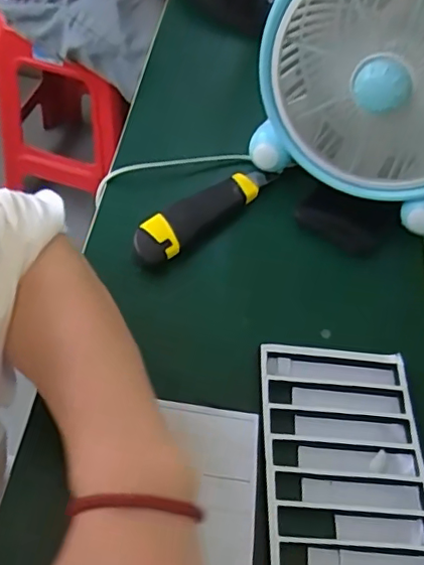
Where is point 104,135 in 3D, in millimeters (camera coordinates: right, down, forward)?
(-246, -330, 1344)

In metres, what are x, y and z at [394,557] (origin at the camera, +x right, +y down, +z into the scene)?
(0.118, 0.179, 0.373)

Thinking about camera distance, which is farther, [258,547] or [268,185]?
[268,185]

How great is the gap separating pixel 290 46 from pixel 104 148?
907mm

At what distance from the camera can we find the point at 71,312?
0.341 m

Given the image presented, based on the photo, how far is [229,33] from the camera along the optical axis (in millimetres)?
740

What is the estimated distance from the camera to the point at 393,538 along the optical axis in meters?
0.374

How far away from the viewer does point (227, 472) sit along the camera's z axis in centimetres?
37.8

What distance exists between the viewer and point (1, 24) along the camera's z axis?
126.3 centimetres

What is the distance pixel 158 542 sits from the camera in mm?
245

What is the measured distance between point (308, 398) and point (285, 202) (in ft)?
0.682

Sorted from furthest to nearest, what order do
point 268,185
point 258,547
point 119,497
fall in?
point 268,185 → point 258,547 → point 119,497

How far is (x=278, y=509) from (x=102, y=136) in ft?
3.712

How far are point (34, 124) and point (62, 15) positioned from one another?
2.151ft

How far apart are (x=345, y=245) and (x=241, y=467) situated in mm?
249

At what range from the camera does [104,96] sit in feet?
4.074

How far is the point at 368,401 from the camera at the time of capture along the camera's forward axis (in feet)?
1.429

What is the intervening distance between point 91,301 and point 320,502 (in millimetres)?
201

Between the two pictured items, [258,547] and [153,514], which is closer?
[153,514]

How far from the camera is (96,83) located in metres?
1.228

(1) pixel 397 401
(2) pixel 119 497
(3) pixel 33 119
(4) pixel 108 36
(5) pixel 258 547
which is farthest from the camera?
(3) pixel 33 119

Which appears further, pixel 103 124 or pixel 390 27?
pixel 103 124

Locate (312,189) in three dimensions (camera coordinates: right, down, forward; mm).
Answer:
(93, -85, 561)
